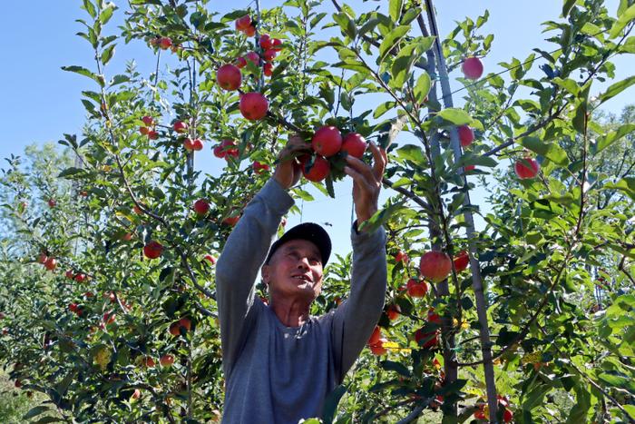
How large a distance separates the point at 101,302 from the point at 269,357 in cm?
153

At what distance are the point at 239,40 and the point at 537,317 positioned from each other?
6.91 feet

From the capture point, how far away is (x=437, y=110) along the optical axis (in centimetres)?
144

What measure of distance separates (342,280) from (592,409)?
126cm

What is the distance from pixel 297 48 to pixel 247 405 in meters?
1.96

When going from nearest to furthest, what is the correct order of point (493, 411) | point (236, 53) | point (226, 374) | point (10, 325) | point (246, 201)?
point (493, 411), point (226, 374), point (236, 53), point (246, 201), point (10, 325)

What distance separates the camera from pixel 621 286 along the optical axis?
280 cm

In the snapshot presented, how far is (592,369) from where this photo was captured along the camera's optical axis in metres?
1.40

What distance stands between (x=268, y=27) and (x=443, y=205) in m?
2.44

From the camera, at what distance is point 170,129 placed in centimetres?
311

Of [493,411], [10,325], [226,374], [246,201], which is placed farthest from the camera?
[10,325]

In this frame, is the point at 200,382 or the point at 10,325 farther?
the point at 10,325

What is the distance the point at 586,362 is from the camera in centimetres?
153

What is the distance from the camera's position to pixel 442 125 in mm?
1225

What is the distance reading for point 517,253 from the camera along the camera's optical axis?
1482 millimetres

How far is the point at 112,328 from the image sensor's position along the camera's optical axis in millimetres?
2469

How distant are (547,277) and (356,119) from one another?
0.71 meters

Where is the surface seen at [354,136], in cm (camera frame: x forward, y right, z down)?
(142, 10, -21)

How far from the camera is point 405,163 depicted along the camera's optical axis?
1747 mm

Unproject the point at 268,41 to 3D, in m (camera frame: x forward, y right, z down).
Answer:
(2.68, -0.25, -0.89)

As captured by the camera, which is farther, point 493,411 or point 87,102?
point 87,102

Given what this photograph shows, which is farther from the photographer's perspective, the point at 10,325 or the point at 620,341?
the point at 10,325

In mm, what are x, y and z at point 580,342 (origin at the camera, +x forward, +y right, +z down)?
(1503, 766, 381)
